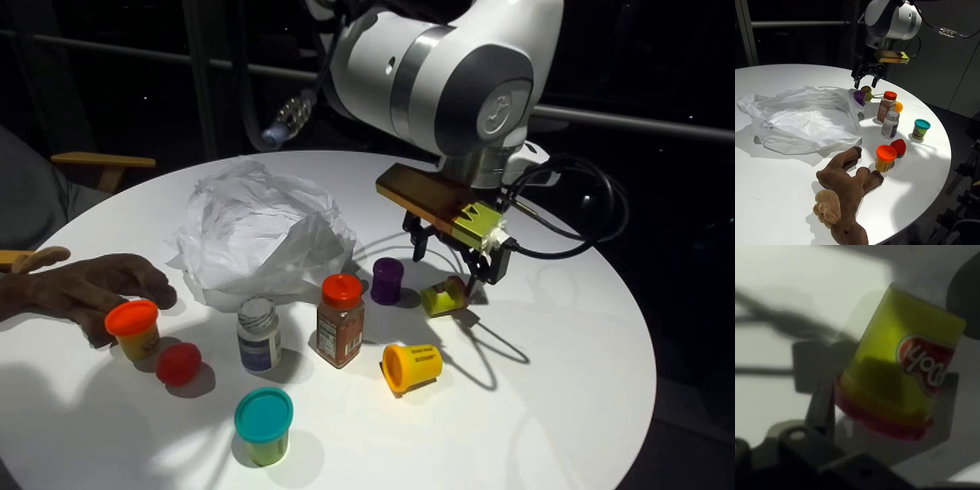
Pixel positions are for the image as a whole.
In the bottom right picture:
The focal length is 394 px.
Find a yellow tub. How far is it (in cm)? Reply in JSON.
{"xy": [898, 363], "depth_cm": 16.0}
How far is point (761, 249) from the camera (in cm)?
18.0
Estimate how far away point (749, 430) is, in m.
0.218
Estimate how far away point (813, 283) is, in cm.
18.8
